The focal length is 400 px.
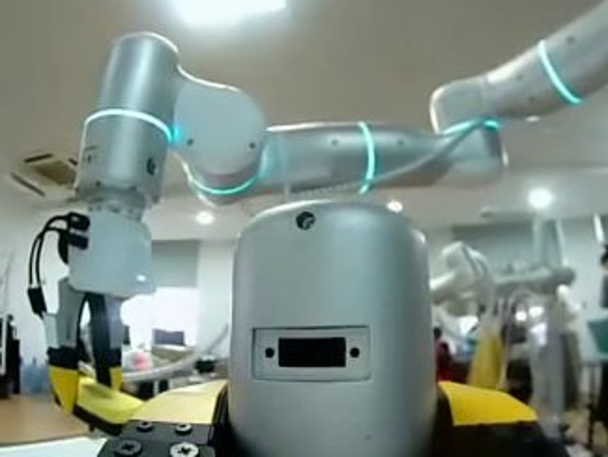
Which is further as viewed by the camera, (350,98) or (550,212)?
(550,212)

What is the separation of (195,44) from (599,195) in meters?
4.719

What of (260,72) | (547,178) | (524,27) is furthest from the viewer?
(547,178)

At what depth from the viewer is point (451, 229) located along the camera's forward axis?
16.050ft

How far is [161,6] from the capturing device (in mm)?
1910

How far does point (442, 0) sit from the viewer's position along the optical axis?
1860 mm

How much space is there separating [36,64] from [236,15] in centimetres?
157.9

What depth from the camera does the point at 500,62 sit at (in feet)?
7.481

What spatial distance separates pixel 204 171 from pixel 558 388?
198.4cm

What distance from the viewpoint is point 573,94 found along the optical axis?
1.341 feet

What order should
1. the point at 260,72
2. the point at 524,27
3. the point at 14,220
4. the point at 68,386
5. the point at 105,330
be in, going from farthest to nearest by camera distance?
the point at 14,220 > the point at 260,72 > the point at 524,27 > the point at 105,330 > the point at 68,386

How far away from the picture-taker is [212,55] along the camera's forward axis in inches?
92.37

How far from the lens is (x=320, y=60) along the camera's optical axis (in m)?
2.423

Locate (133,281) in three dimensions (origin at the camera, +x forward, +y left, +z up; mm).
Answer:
(351, 162, -51)

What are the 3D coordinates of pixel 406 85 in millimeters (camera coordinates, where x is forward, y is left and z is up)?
(2627, -721, 1022)

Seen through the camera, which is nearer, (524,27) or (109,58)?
(109,58)

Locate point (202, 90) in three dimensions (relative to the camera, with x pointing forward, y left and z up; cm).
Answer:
(40.6, 11.3, 14.9)

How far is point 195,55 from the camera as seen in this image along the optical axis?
2.337 m

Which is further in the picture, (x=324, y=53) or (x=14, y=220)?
(x=14, y=220)

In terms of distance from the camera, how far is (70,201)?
4.513 meters

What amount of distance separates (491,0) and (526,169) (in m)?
2.282

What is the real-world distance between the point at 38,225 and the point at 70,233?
5458 millimetres

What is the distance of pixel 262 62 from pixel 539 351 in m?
2.387
